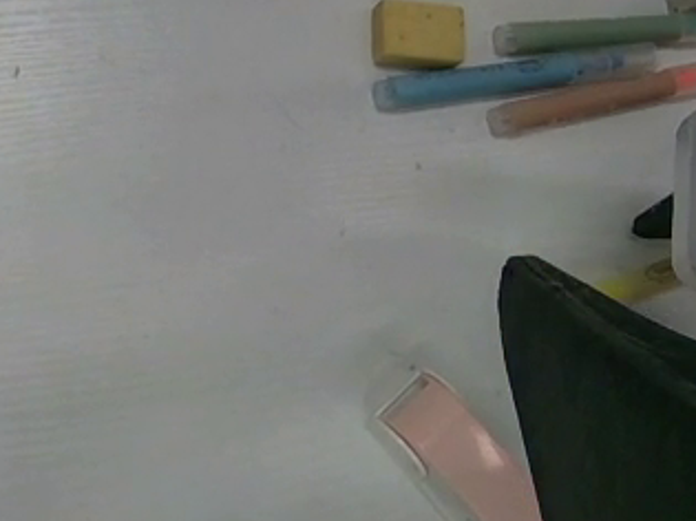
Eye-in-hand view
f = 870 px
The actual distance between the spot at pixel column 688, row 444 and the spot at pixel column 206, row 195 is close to 23 cm.
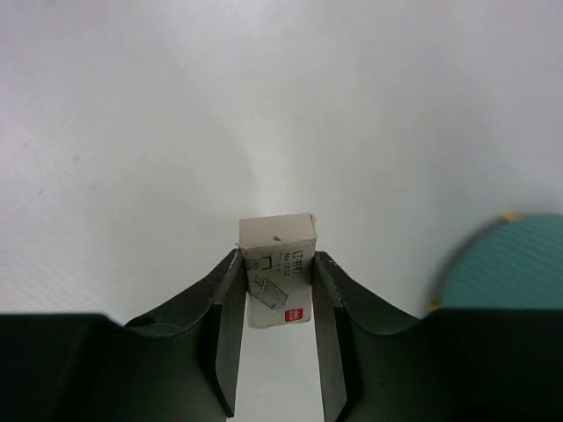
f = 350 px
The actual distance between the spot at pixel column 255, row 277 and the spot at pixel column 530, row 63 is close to 24 cm.
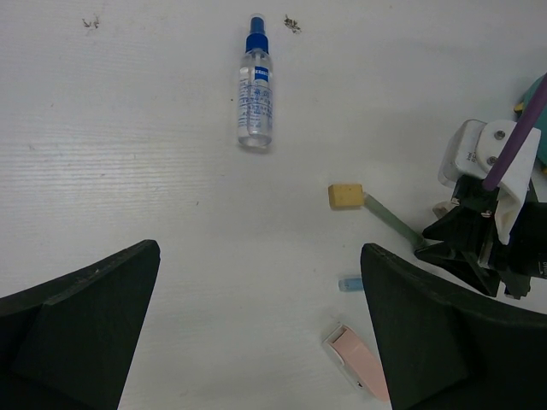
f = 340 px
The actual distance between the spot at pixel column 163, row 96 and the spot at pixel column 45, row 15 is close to 12 cm.
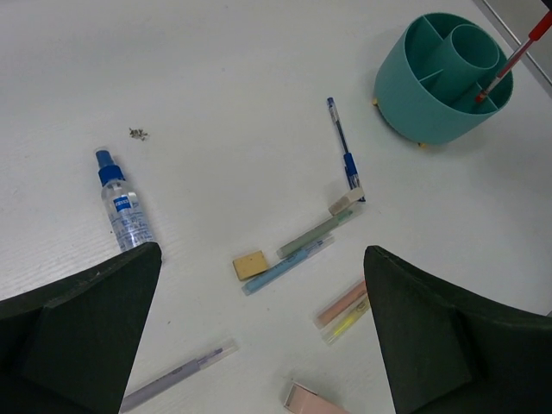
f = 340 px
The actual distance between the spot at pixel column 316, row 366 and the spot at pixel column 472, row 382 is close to 31 cm.
